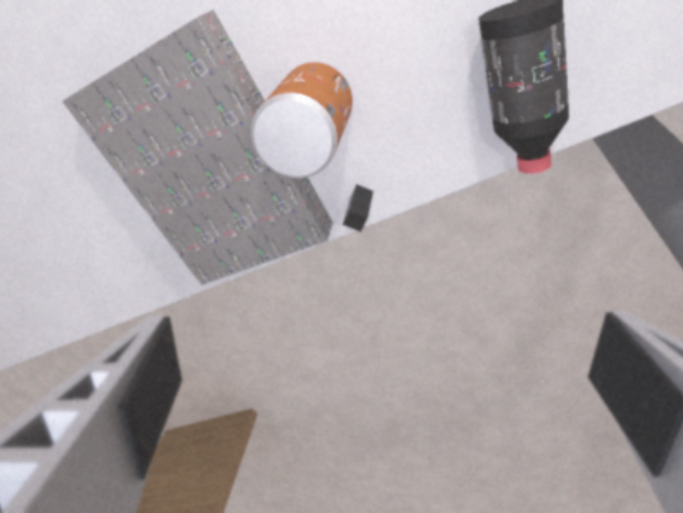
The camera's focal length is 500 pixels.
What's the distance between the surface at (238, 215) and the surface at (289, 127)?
0.17m
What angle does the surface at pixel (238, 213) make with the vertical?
90°
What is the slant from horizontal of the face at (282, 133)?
0°
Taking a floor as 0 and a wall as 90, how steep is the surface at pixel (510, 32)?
22°
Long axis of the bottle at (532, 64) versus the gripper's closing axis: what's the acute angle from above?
74°
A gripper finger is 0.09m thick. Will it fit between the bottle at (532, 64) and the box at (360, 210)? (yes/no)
Yes
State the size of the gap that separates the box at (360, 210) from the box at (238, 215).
0.03m
